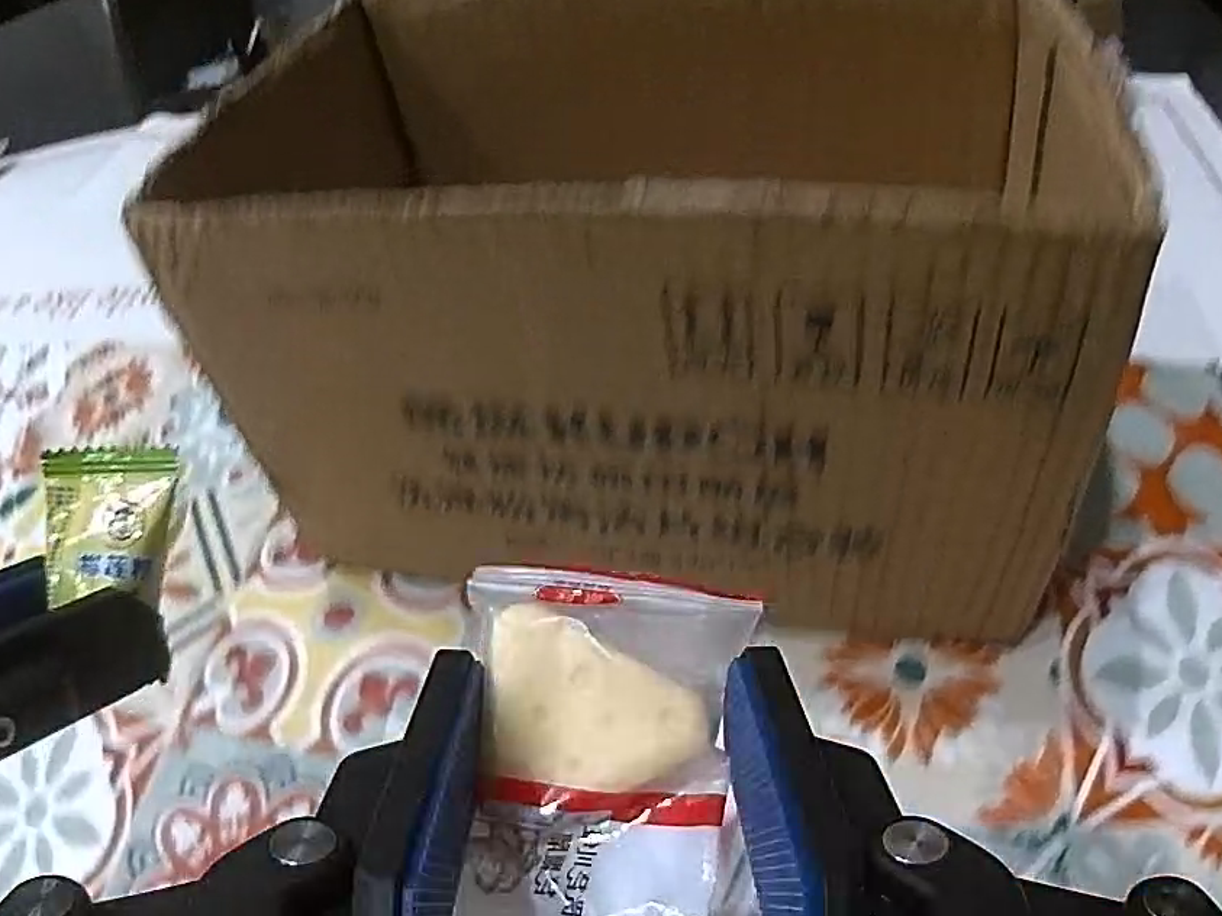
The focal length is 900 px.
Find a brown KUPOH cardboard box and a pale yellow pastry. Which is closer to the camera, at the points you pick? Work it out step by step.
Brown KUPOH cardboard box: pixel (716, 268), depth: about 16.1 cm
Pale yellow pastry: pixel (579, 713), depth: about 11.2 cm
Compare the depths: 11.2 < 16.1
Closer: pale yellow pastry
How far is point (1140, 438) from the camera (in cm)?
28.6
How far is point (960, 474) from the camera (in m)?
0.186
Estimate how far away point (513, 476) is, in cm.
22.7
